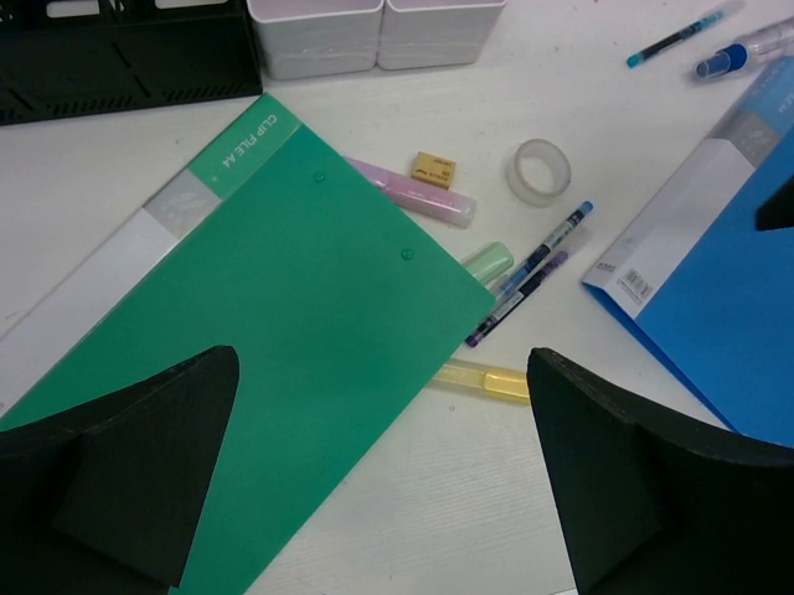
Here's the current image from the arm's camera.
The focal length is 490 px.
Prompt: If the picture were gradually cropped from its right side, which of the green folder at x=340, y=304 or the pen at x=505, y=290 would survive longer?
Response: The green folder

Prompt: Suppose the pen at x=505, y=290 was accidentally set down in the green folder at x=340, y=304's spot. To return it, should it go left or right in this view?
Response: Right

